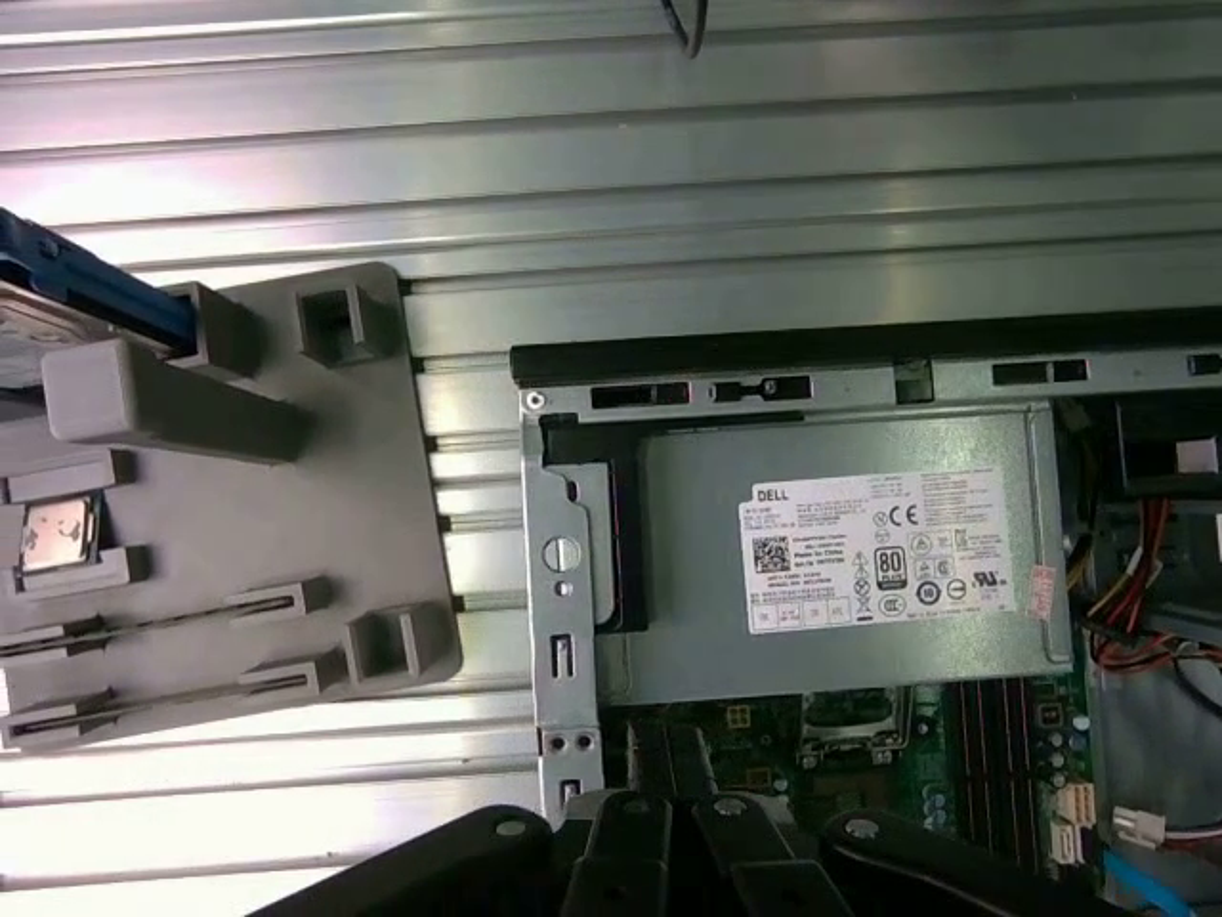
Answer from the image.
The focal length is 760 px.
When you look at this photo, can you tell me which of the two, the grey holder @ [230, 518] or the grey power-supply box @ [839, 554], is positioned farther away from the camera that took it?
The grey holder

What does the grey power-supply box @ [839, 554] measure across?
Roughly 7.7 cm

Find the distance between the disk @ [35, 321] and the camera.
Roughly 26.4 cm

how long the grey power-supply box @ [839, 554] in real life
Roughly 12.0 cm

